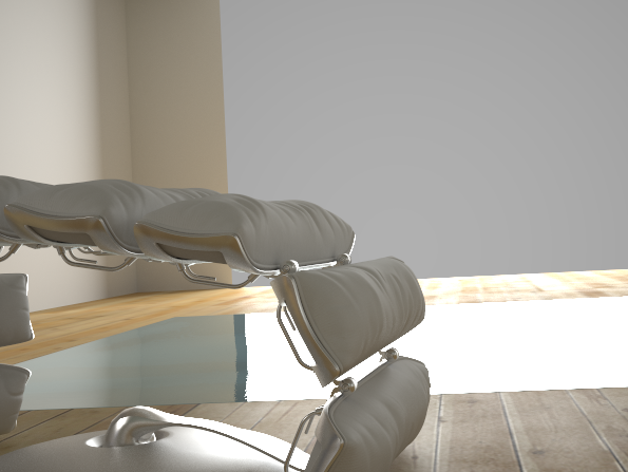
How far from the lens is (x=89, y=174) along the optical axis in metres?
6.48

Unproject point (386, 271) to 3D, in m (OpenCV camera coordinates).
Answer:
(0.10, 0.05, 1.30)

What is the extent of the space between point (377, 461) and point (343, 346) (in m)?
0.16

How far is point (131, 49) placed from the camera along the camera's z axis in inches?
287

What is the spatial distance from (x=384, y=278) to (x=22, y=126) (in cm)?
470

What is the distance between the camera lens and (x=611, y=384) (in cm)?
192

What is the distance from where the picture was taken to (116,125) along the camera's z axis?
703 cm

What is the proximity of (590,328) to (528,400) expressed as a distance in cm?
126

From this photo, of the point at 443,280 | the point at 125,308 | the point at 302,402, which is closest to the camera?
the point at 302,402

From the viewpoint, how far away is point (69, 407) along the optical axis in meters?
2.09

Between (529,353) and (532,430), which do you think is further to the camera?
(529,353)

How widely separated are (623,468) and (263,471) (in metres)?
0.49

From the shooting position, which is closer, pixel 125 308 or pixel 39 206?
pixel 39 206

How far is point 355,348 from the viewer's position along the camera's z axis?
1020 mm

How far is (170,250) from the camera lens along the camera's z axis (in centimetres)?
108

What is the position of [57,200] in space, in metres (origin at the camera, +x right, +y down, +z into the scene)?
(-0.29, -0.04, 1.09)

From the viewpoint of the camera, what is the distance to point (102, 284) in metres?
6.64

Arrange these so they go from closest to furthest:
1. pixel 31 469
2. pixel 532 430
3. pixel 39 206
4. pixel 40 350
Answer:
pixel 39 206
pixel 31 469
pixel 532 430
pixel 40 350

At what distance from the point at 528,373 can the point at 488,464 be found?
0.84 meters

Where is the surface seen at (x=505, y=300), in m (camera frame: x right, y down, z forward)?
(0.91, 0.31, 4.39)

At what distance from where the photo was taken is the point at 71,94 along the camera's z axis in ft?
20.5

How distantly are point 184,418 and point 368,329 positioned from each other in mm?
411

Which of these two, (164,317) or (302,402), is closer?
(302,402)
